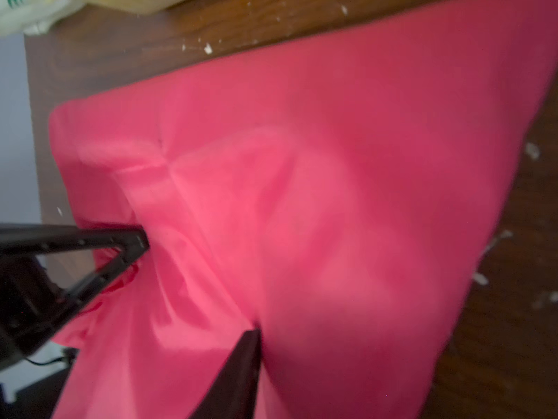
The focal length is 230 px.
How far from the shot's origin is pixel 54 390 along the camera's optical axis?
28.1 centimetres

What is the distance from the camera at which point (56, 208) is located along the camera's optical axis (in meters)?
0.36

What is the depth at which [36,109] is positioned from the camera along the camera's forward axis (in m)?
0.38

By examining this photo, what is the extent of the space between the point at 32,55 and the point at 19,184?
0.22 meters

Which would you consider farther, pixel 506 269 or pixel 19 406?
pixel 19 406

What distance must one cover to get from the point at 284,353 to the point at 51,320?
0.455 ft

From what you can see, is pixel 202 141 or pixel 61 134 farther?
pixel 61 134

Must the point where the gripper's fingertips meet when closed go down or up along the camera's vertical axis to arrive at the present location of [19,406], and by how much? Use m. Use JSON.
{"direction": "down", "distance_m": 0.147}

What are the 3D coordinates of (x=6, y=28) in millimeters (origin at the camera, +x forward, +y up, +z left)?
(264, 185, 299)

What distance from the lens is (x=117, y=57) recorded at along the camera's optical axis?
0.20 metres

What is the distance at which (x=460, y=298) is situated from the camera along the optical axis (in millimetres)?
75

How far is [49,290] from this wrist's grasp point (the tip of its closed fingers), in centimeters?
15.0

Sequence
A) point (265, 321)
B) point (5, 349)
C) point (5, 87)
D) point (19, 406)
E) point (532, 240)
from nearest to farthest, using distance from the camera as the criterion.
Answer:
point (532, 240)
point (265, 321)
point (5, 349)
point (19, 406)
point (5, 87)

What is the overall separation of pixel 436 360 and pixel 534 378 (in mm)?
24

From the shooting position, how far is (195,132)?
101mm

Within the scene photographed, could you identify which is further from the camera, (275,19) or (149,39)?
(149,39)

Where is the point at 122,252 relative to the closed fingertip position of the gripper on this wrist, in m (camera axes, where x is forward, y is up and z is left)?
(0.060, 0.025, 0.108)

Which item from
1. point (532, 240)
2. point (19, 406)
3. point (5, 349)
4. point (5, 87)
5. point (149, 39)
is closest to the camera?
point (532, 240)

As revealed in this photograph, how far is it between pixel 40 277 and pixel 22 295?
11mm

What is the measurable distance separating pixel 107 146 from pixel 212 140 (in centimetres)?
7.3

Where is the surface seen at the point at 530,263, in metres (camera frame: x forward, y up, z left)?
(0.065, -0.014, -0.071)

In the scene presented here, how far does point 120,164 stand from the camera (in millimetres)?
133

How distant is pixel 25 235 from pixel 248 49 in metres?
0.15

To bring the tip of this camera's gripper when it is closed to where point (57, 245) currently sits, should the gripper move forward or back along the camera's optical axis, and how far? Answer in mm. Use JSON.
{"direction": "forward", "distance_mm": 41}

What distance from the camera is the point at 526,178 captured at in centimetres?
6.4

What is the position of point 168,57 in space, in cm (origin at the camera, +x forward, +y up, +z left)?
(15.5, 9.3, 7.2)

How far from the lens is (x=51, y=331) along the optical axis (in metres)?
0.14
